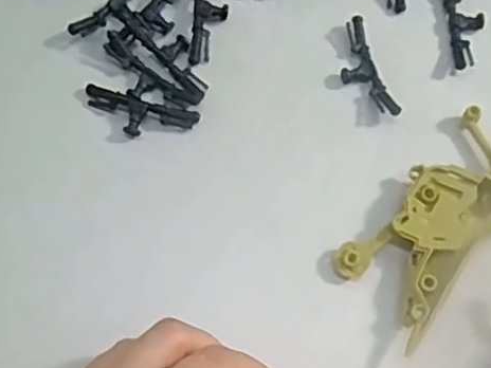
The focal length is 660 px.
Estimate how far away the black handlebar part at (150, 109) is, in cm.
27.9
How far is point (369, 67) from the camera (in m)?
0.28
